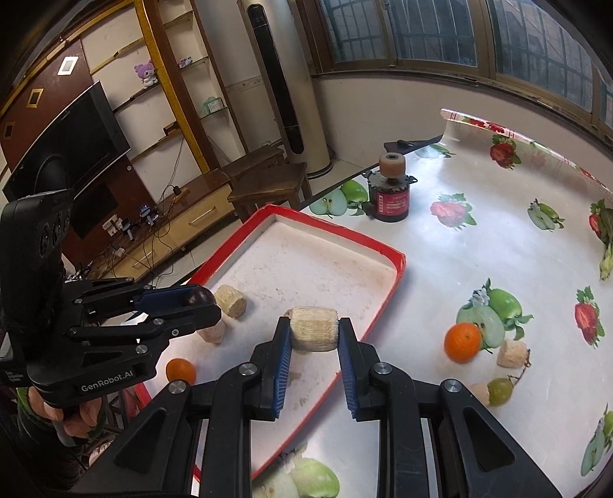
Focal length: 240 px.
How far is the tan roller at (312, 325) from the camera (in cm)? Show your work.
Physical size ≈ 2.3 cm
Endpoints: (312, 306), (312, 351)
Size in the image = 351 - 306 = 45 px
Distance = focal length * physical size / size in the image = 240 * 2.3 / 45 = 12.3 cm
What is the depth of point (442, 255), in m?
0.26
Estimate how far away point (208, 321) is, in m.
0.16
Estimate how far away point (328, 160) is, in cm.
196.9
